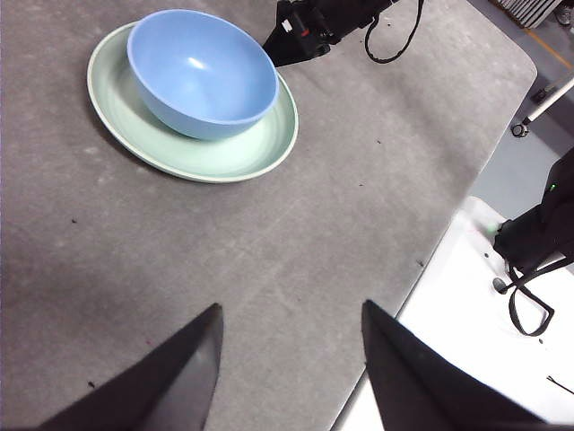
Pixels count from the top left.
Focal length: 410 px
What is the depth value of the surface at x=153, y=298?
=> about 31.2 centimeters
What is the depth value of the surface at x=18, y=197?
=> about 30.7 centimeters
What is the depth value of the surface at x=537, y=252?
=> about 44.8 centimeters
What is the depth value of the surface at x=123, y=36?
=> about 39.8 centimeters
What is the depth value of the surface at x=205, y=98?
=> about 42.3 centimeters
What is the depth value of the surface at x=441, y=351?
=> about 39.1 centimeters
